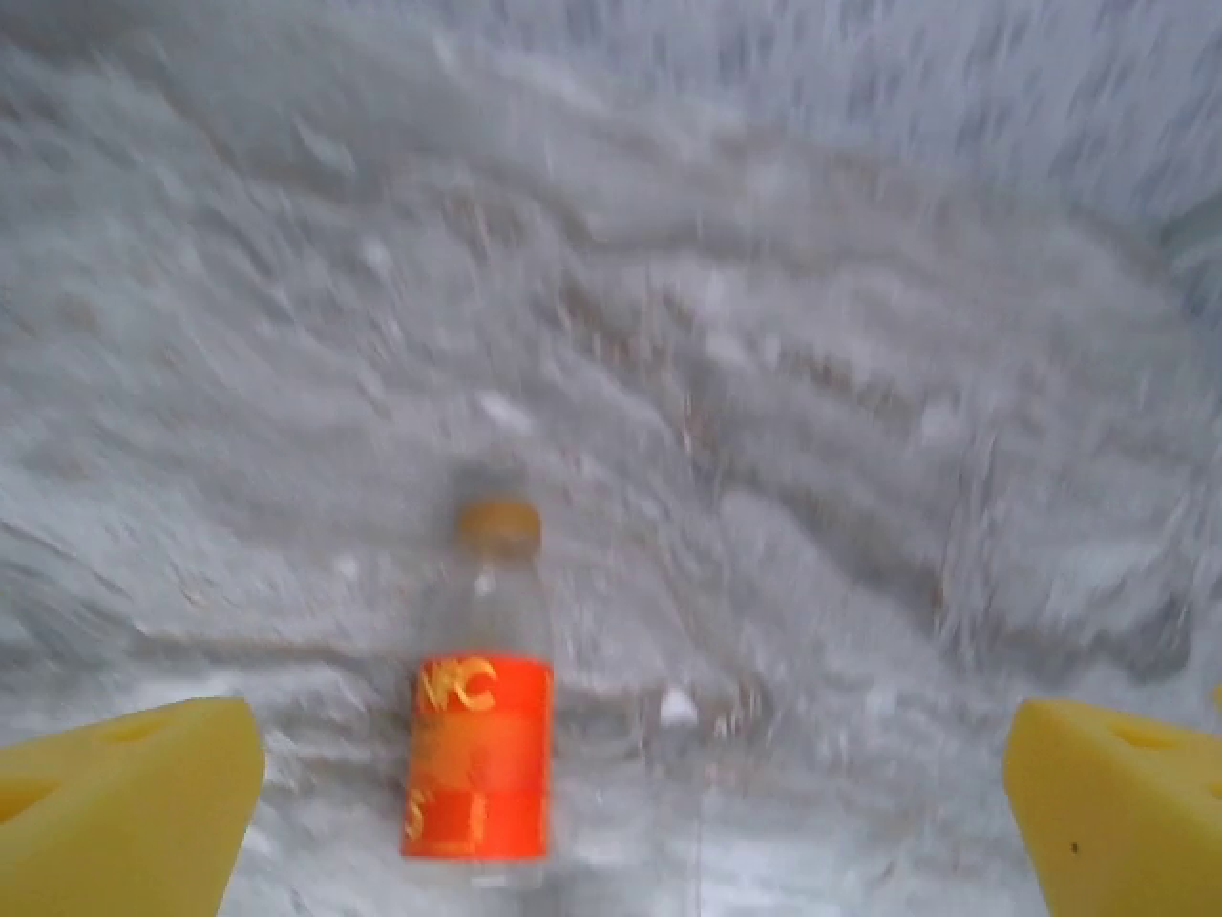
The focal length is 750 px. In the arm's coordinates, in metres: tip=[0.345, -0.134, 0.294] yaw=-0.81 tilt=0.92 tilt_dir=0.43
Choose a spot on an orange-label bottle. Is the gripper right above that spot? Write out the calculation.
Orange-label bottle: pixel (482, 715)
Going straight down, the gripper lands at: (385, 768)
Error right in the picture ≈ 0.028 m
Error up in the picture ≈ 0.019 m
Picture right, in the arm's axes = (cos(yaw), sin(yaw)) = (cos(-0.81), sin(-0.81)) = (0.689, -0.724)
Picture up, in the arm's axes = (-sin(yaw), cos(yaw)) = (0.724, 0.689)
Move = error right · picture right + error up · picture up = 0.028 · (0.689, -0.724) + 0.019 · (0.724, 0.689) = (0.033, -0.007) m
New position = tip + move = (0.345, -0.134) + (0.033, -0.007) = (0.378, -0.141) m
Distance to move = √(0.033² + (-0.007)²) = 0.034 m
Lined up (within 0.02 m)? 0.034 ≥ 0.02, so no
